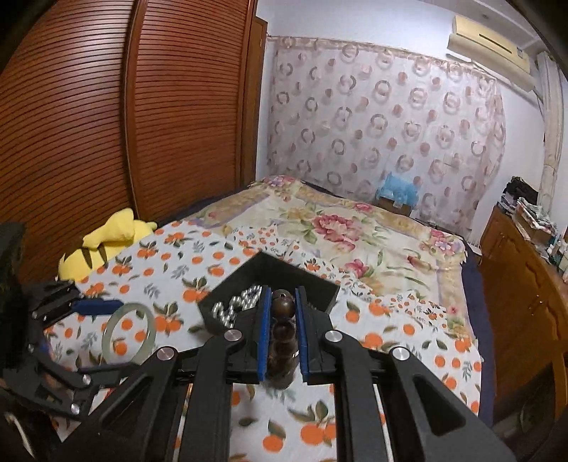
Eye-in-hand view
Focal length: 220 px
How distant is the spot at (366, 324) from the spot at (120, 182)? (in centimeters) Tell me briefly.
Best guess: 97.9 cm.
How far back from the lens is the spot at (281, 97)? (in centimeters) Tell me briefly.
About 187.1 cm.
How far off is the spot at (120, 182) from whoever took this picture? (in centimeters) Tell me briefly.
Estimated at 70.9 cm.
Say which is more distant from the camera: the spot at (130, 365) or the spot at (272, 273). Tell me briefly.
the spot at (272, 273)
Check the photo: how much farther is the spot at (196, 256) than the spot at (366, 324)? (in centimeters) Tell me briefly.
The spot at (196, 256) sits 10.0 cm further back.
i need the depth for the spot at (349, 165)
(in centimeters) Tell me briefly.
About 190.9 cm from the camera.
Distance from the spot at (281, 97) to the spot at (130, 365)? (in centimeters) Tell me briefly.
Roughly 232.9 cm in a straight line.
